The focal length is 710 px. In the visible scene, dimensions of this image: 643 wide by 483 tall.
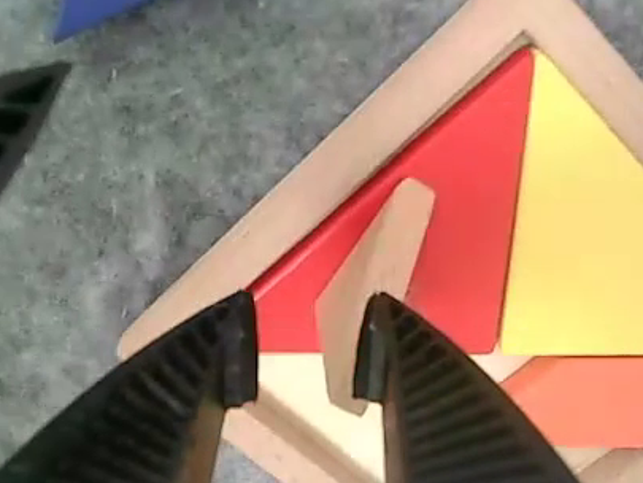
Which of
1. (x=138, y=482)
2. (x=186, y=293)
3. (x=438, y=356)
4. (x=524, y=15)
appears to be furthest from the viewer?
(x=186, y=293)

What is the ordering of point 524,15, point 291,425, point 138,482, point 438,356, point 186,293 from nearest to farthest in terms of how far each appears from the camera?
point 138,482 → point 438,356 → point 524,15 → point 186,293 → point 291,425

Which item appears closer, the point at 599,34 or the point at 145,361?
the point at 145,361

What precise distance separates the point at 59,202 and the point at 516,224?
0.325ft

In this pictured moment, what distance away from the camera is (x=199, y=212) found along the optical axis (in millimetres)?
159

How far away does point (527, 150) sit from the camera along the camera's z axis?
145 mm

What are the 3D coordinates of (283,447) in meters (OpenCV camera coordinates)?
(-0.009, 0.050, 0.177)

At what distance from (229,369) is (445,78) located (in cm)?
7.1

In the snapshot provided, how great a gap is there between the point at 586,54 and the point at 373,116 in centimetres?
4.3

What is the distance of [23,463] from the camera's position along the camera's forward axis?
0.267ft

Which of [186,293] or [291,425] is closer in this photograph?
[186,293]

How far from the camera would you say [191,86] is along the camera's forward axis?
0.480ft

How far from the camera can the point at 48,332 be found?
6.72 inches

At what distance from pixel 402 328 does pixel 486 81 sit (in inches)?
2.20

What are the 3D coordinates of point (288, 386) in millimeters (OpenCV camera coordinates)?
(-8, 35, 175)

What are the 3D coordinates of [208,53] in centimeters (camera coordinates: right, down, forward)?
(-2.3, -3.8, 14.4)

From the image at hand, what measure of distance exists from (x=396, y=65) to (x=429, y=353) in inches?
2.53

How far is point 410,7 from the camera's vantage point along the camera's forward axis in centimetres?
14.1

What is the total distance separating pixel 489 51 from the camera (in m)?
0.137

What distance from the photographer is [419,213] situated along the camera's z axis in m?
0.145

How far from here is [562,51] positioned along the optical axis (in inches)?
5.42

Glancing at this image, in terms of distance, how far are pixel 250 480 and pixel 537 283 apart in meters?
0.091
